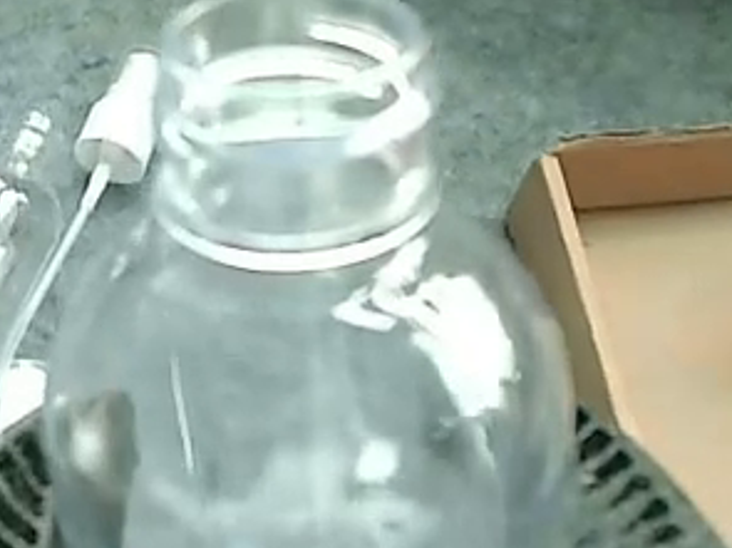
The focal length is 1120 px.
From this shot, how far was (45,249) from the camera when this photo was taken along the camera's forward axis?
331mm

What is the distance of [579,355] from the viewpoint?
0.317 meters

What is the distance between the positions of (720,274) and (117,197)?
0.193m

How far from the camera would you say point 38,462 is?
0.111m

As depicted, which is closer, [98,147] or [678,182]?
[98,147]

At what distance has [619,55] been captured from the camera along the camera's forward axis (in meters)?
0.400

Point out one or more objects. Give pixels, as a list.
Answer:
- wide bottle (296, 276)

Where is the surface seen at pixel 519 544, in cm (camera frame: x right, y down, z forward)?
(1.4, 2.4, 10.4)

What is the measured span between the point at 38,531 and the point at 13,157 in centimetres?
25.7

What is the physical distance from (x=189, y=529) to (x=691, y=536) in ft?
0.146

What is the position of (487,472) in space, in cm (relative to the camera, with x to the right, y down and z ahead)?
(1.1, 1.8, 10.2)

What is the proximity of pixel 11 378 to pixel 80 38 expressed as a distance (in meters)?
0.122

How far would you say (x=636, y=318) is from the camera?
359 millimetres

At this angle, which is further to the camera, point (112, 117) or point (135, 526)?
point (112, 117)

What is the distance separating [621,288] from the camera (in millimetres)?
362

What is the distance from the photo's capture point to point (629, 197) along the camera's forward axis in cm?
36.4

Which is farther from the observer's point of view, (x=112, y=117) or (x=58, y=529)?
(x=112, y=117)

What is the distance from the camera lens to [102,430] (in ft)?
0.349
